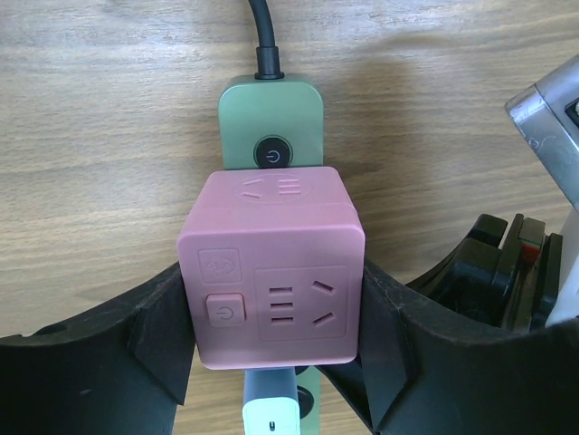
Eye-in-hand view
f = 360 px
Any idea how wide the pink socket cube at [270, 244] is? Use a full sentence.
A gripper closing on the pink socket cube at [270, 244] needs an opening of about 5.9 cm.
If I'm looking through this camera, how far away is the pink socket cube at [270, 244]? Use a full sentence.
Measured from the camera, the pink socket cube at [270, 244] is 11.1 cm away.
